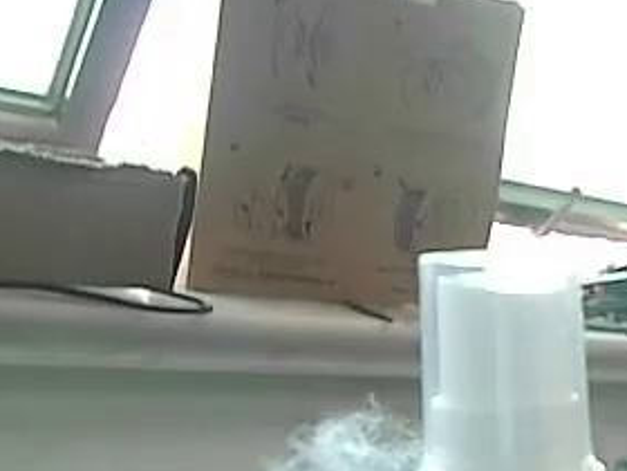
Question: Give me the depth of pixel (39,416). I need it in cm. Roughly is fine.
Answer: Looks like 47 cm.

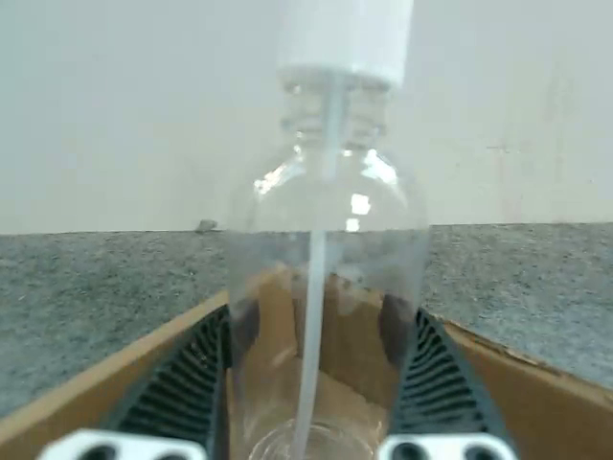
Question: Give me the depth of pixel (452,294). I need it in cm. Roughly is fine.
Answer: Looks like 22 cm.

